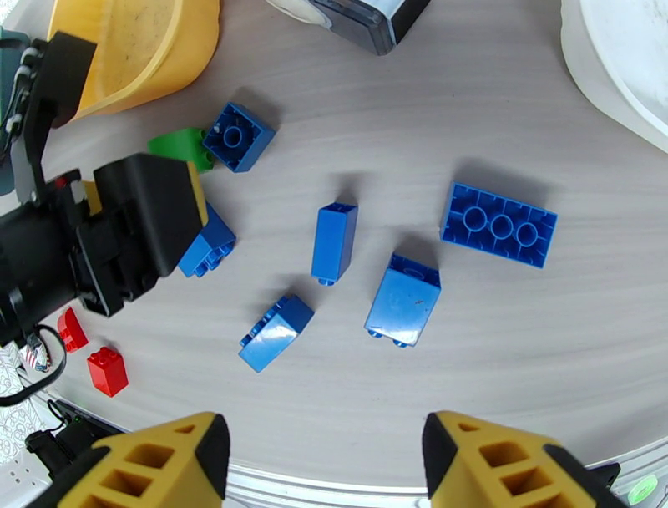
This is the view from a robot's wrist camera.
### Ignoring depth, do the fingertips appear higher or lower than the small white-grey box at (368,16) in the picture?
Lower.

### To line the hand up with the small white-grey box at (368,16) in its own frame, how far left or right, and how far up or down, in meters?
Right by 0.015 m, then up by 0.123 m.

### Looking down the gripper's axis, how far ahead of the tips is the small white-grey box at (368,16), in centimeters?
10.8 cm.

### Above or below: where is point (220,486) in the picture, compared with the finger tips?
Below.

